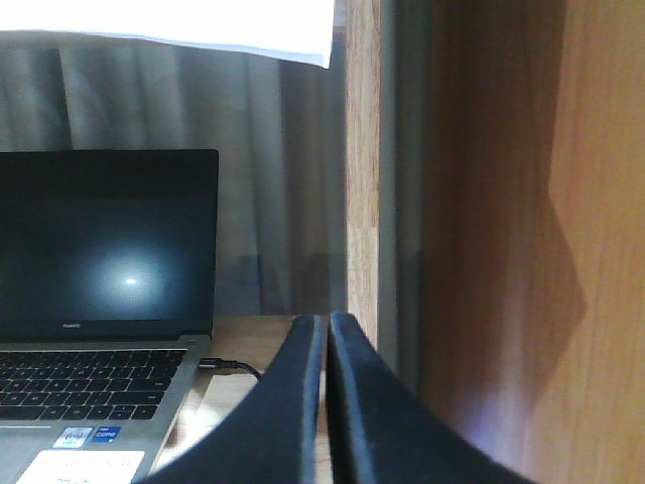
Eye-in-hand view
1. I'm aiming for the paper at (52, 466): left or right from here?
Left
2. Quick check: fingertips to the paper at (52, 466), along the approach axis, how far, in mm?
173 millimetres
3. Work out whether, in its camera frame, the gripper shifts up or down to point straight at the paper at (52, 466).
Down
